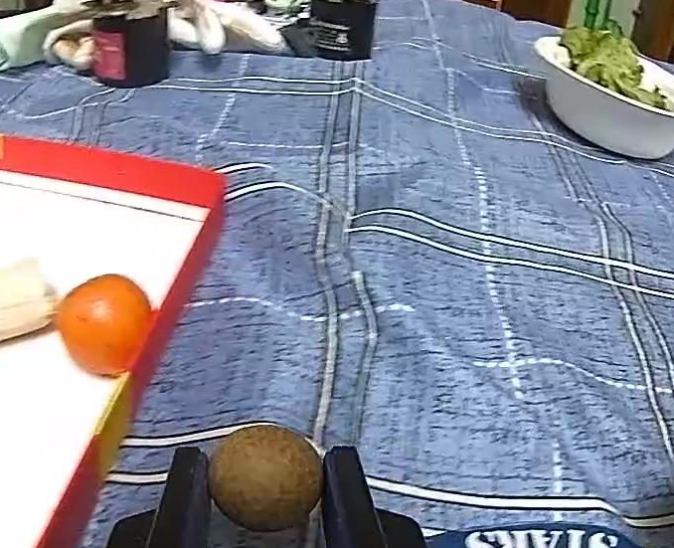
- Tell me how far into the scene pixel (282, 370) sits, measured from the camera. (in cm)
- roughly 21.2cm
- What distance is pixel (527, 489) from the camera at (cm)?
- roughly 18.8cm
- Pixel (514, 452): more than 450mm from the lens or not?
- nope
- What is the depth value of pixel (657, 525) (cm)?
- roughly 18.5cm
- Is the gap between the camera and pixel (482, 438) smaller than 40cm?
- yep
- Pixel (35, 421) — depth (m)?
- roughly 0.182m
